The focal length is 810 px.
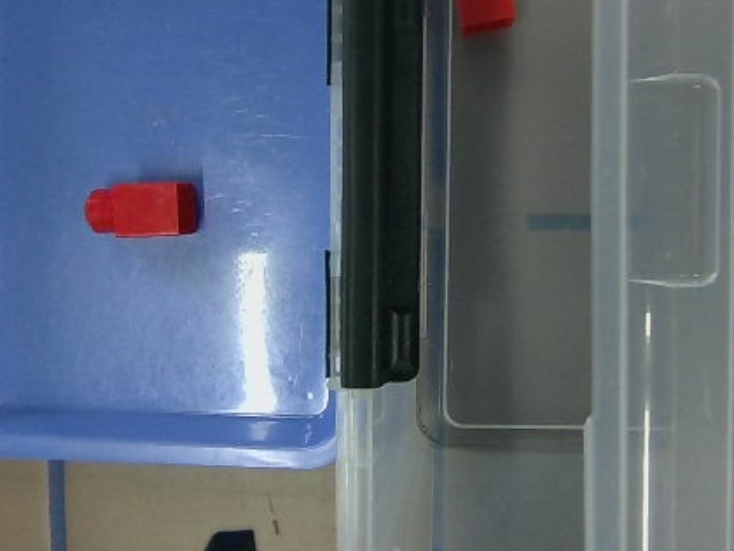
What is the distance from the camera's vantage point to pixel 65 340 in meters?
0.53

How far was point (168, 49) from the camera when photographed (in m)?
0.50

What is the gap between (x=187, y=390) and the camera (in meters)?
0.53

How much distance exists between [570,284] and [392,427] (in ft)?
0.56

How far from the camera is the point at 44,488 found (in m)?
0.54

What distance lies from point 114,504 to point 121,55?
28.2cm

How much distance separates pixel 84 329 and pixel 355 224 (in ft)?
0.87

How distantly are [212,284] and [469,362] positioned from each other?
167 mm

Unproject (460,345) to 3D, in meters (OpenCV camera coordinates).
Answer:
(0.058, 0.043, 0.501)

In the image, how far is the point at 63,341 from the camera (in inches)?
20.85

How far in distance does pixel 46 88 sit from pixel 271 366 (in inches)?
8.66

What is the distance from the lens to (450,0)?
46.8cm

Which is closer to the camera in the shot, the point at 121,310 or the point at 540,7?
the point at 540,7

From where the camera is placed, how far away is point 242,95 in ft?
1.65

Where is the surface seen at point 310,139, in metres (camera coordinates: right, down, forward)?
(-0.035, -0.084, 0.500)

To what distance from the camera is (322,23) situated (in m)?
0.49

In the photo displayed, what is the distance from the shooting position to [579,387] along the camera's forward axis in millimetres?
496

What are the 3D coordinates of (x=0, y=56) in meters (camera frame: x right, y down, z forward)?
(-0.224, -0.135, 0.515)

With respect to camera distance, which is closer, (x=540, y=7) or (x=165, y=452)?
(x=540, y=7)

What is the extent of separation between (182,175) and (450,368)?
0.668 ft
